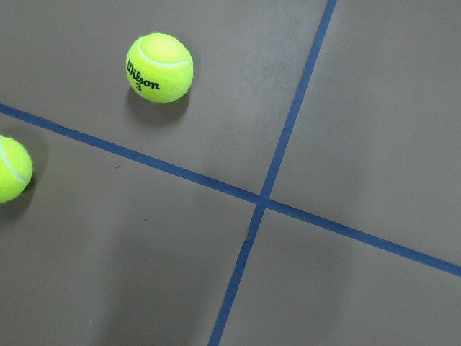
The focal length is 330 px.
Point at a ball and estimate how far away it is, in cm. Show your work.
Position in the image: (159, 60)
Edges: (159, 33), (159, 102)
Span in the image = 102 − 33 = 69 px
Real span ≈ 6.5 cm
Distance = focal length × real span / span in the image = 330 × 6.5 / 69 = 31.1 cm
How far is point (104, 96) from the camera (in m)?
0.373
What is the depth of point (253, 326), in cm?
33.4
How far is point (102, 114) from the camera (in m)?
0.369
